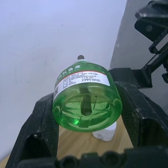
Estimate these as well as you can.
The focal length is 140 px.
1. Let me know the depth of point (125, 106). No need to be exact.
8 centimeters
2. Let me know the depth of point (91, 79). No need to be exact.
8 centimeters
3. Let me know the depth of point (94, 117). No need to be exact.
9 centimeters
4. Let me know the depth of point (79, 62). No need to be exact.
10 centimeters
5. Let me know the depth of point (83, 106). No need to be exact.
8 centimeters
